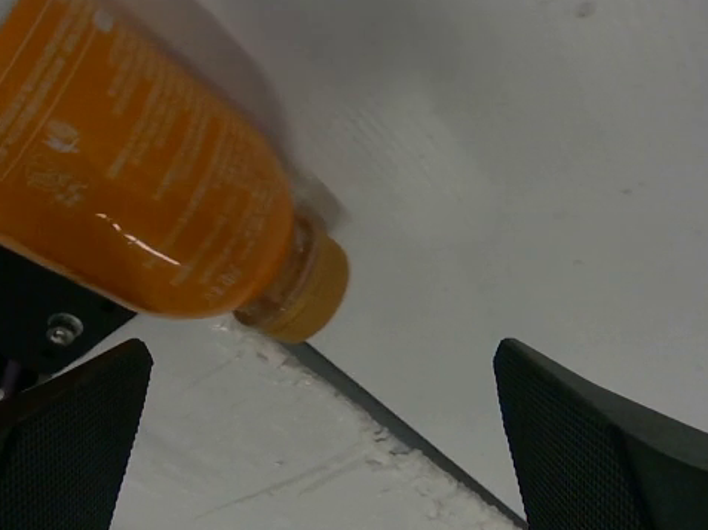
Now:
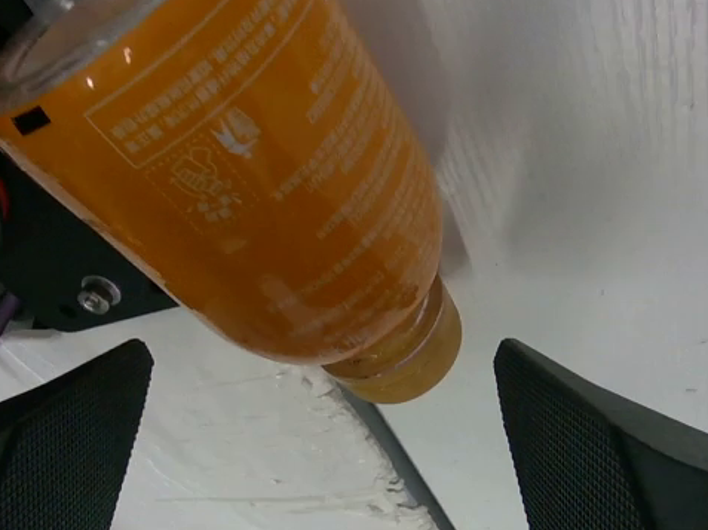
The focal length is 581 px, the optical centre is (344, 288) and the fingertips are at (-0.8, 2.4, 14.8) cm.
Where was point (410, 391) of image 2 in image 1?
[316, 319]
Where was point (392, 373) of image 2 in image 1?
[292, 305]
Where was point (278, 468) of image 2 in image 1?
[275, 449]
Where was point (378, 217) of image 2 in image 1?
[202, 174]
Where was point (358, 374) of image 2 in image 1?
[267, 315]
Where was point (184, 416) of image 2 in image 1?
[181, 424]
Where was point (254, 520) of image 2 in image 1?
[279, 510]
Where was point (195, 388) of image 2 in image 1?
[178, 393]
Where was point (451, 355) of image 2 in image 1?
[342, 281]
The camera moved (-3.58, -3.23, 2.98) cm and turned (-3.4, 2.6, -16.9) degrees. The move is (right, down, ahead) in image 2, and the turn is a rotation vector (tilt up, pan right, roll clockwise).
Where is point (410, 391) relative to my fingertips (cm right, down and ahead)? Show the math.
Match in image 1: (316, 319)
Lens distortion: small
Without the rotation = (316, 319) rotated by (3.4, -2.6, 16.9) degrees = (287, 272)
Disparity in x = 287 - 410 = -123 px
Pixels from centre = 287 - 344 = -57 px
Depth = (focal length * move right - pixels from centre * move ahead) / disparity = (581 * (-3.58) - (-57) * 2.98) / (-123) = (-2079.98 - (-169.86)) / (-123) = -1910.12 / (-123) = 15.5 cm
Right of the camera = (x - centre x) * depth / focal length = (410 - 344) * 15.5 / 581 = 1.8 cm
Down from the camera = (y - centre y) * depth / focal length = (391 - 288) * 15.5 / 581 = 2.7 cm
Offset = (right, down, depth) - fingertips = (1.8, 2.7, 15.5) - (-0.8, 2.4, 14.8) = (2.6, 0.3, 0.7) cm
If I closed now, would that point be between the fingertips? maybe
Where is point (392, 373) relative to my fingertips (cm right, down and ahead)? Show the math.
Match in image 1: (292, 305)
Lens distortion: small
Without the rotation = (292, 305) rotated by (3.4, -2.6, 16.9) degrees = (268, 251)
Disparity in x = 268 - 392 = -124 px
Pixels from centre = 268 - 344 = -76 px
Depth = (focal length * move right - pixels from centre * move ahead) / disparity = (581 * (-3.58) - (-76) * 2.98) / (-124) = (-2079.98 - (-226.48)) / (-124) = -1853.5 / (-124) = 14.9 cm
Right of the camera = (x - centre x) * depth / focal length = (392 - 344) * 14.9 / 581 = 1.2 cm
Down from the camera = (y - centre y) * depth / focal length = (373 - 288) * 14.9 / 581 = 2.2 cm
Offset = (right, down, depth) - fingertips = (1.2, 2.2, 14.9) - (-0.8, 2.4, 14.8) = (2.0, -0.2, 0.1) cm
If I closed now, would that point be between the fingertips? maybe
